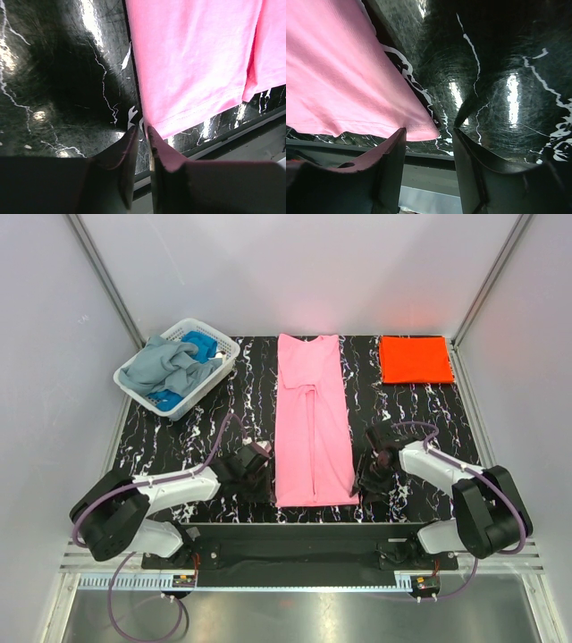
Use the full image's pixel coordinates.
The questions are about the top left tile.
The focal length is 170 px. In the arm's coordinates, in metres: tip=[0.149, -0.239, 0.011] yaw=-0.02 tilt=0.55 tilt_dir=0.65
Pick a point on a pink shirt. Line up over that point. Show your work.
Pink shirt: pixel (192, 57)
Spot straight below the gripper: (138, 128)
Gap right in the picture ≈ 0.042 m
Gap up in the picture ≈ 0.058 m
Picture right, in the arm's axes = (cos(yaw), sin(yaw)) = (cos(-0.02), sin(-0.02)) = (1.000, -0.020)
Picture up, in the arm's axes = (-sin(yaw), cos(yaw)) = (0.020, 1.000)
Move = gap right · picture right + gap up · picture up = 0.042 · (1.000, -0.020) + 0.058 · (0.020, 1.000) = (0.043, 0.057) m
Target = tip + move = (0.149, -0.239) + (0.043, 0.057) = (0.192, -0.182) m
Length of the move = √(0.043² + 0.057²) = 0.071 m
Lined up to begin with (within 0.02 m)? 0.071 ≥ 0.02, so no
